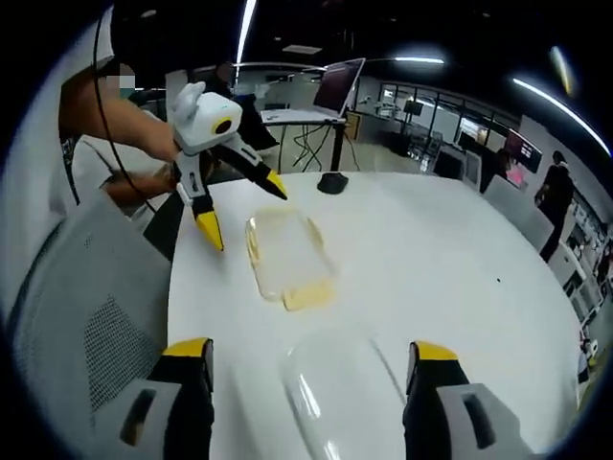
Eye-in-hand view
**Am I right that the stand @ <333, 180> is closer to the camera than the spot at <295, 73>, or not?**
yes

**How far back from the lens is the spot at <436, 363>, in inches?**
2.6 inches

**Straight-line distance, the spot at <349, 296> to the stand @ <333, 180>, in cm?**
28.9 centimetres

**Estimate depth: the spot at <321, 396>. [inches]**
6.2 inches

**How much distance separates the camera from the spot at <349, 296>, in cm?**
25.4 centimetres

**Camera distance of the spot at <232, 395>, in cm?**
14.8 centimetres

